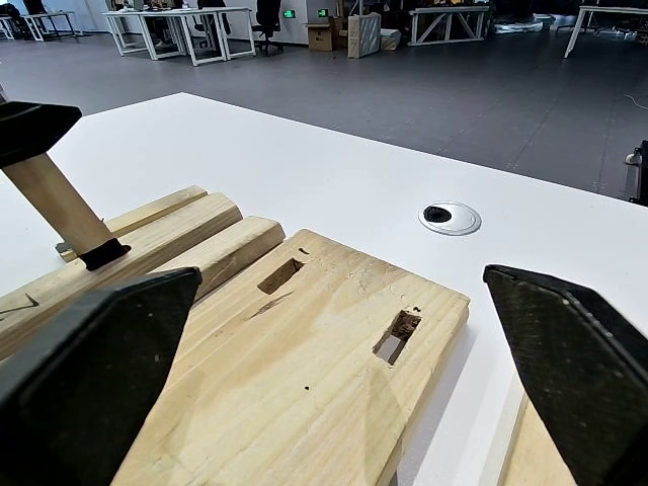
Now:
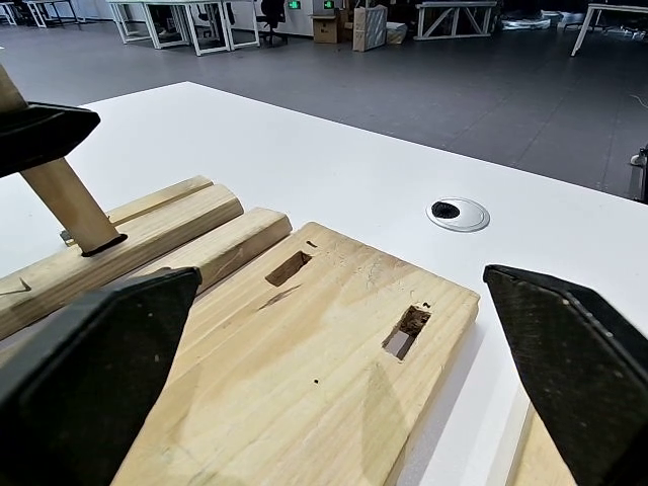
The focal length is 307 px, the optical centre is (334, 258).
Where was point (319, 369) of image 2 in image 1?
[310, 375]
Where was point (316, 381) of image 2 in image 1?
[307, 387]
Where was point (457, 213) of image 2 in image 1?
[448, 217]
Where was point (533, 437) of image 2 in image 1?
[522, 439]
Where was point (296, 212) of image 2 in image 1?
[289, 219]
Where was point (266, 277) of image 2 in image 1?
[258, 286]
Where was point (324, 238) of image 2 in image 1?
[316, 245]
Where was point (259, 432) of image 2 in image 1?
[250, 440]
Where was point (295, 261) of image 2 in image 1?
[287, 269]
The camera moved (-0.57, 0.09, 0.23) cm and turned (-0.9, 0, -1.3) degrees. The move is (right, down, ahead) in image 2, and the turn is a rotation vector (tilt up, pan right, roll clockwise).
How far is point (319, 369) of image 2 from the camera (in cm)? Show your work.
Same point in image 1: (310, 375)
Lens distortion: small
With the camera's turn undone = (310, 375) rotated by (0.9, 0, 1.3) degrees = (308, 369)
Shift in x = 308 − 319 = -11 px
Pixels from centre = 308 − 334 = -26 px
Depth = (focal length × move right − pixels from centre × move ahead) ÷ shift = (307 × (-0.57) − (-26) × 0.23) ÷ (-11) = (-174.99 − (-5.98)) ÷ (-11) = -169.01 ÷ (-11) = 15.4 cm
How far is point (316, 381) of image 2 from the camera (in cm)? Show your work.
Same point in image 1: (307, 387)
Lens distortion: small
With the camera's turn undone = (307, 387) rotated by (0.9, 0, 1.3) degrees = (304, 381)
Shift in x = 304 − 316 = -12 px
Pixels from centre = 304 − 334 = -30 px
Depth = (focal length × move right − pixels from centre × move ahead) ÷ shift = (307 × (-0.57) − (-30) × 0.23) ÷ (-12) = (-174.99 − (-6.9)) ÷ (-12) = -168.09 ÷ (-12) = 14.0 cm
